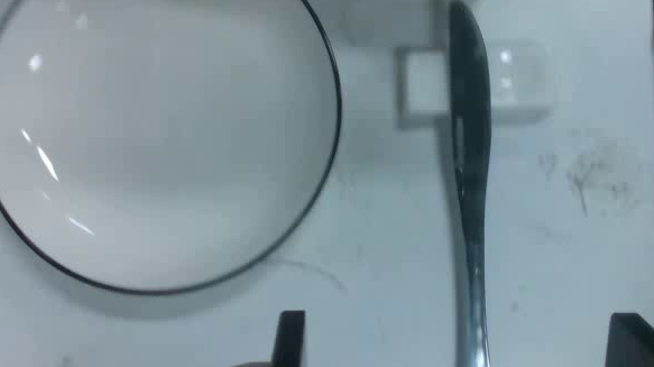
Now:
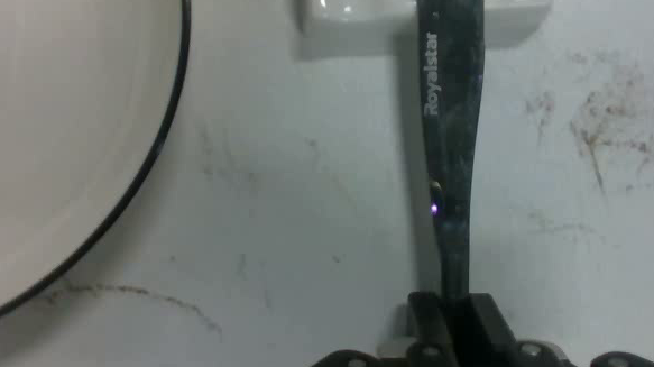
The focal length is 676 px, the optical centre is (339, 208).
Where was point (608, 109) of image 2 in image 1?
[592, 164]
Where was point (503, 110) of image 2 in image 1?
[524, 163]
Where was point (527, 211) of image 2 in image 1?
[537, 226]
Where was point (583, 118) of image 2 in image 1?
[576, 169]
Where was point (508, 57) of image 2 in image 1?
[528, 130]
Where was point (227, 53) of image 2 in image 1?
[355, 125]
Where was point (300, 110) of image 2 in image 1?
[398, 160]
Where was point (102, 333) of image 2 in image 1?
[279, 288]
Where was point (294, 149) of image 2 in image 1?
[393, 184]
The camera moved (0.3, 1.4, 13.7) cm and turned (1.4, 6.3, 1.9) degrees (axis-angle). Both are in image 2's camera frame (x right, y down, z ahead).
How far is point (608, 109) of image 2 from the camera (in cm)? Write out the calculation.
In image 1: (592, 164)
Lens distortion: small
With the camera's turn undone = (592, 164) rotated by (-1.4, -6.3, -1.9) degrees = (509, 175)
Disparity in x = 509 - 608 = -99 px
Pixels from centre = 509 - 339 = 170 px
Depth = (focal length * move right - pixels from centre * move ahead) / disparity = (676 * 0.3 - 170 * 13.7) / (-99) = (202.8 - 2329) / (-99) = -2126.2 / (-99) = 21.5 cm
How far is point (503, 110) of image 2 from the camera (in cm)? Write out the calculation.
In image 1: (524, 163)
Lens distortion: small
With the camera's turn undone = (524, 163) rotated by (-1.4, -6.3, -1.9) degrees = (445, 176)
Disparity in y = 176 - 110 = 66 px
Pixels from centre = 176 - 208 = -32 px
Depth = (focal length * move down - pixels from centre * move ahead) / disparity = (676 * 1.4 - (-32) * 13.7) / 66 = (946.4 - (-438.4)) / 66 = 1384.8 / 66 = 21.0 cm
